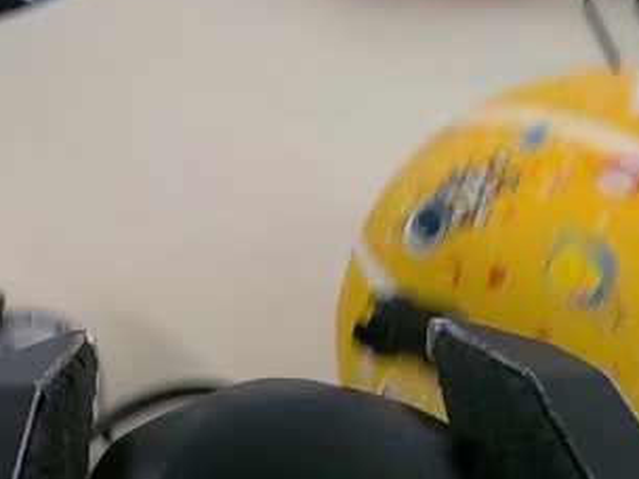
Query: Identify the one closer to the camera: the spot at pixel <427, 192> or the spot at pixel <627, 475>.
Result: The spot at pixel <627, 475>
Query: I want to know how far the spot at pixel <505, 248> is from the camera.
Result: 23.1 centimetres
Query: Estimate the true distance between the spot at pixel <505, 248> and the spot at pixel <547, 435>.
Result: 16.2 centimetres
Query: Estimate depth: the spot at pixel <499, 314>.
Result: 22.6 centimetres
Query: For this image, is the spot at pixel <469, 362> less than 4 centimetres away from the camera? (yes/no)
Result: No
